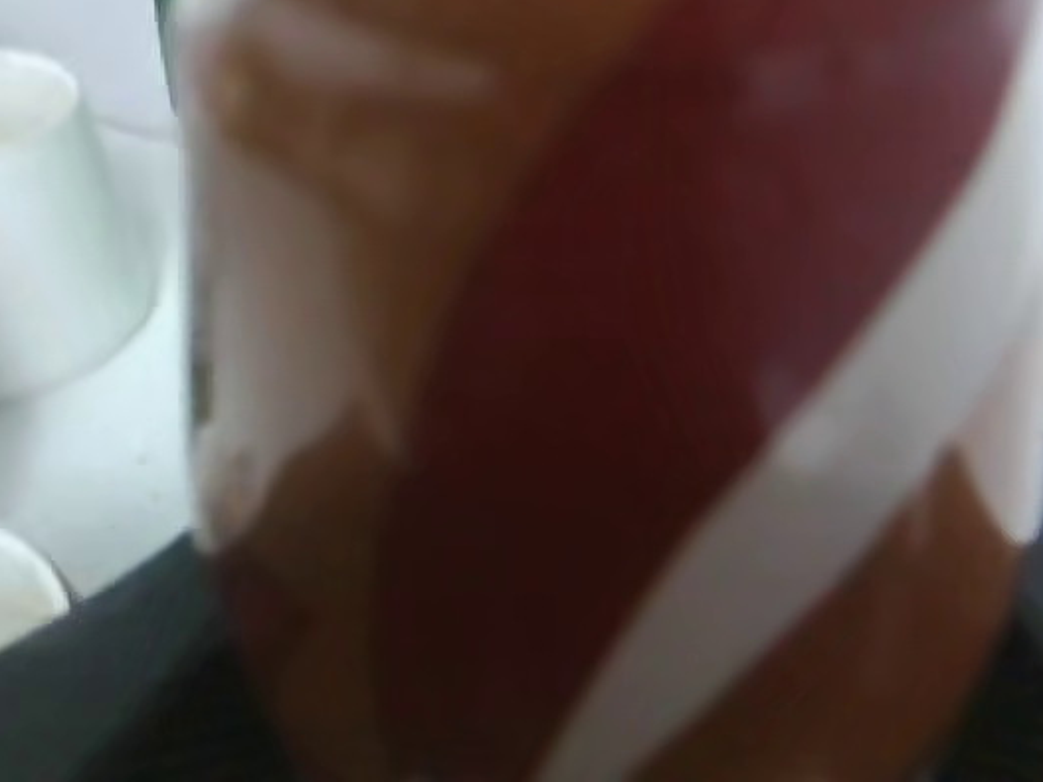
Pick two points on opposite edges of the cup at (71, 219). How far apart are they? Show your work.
Physical size ≈ 9.6 cm
Opposite edges: (71, 76), (71, 375)
Size in the image = 375 − 76 = 299 px
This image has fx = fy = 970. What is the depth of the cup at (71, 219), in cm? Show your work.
Depth = focal length × physical size ÷ size in the image = 970 × 9.6 ÷ 299 = 31.1 cm
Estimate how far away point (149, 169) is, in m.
0.431
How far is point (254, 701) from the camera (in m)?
0.072
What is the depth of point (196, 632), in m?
0.072
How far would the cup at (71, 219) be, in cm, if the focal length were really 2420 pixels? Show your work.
Depth = focal length × physical size ÷ size in the image = 2420 × 9.6 ÷ 299 = 77.7 cm
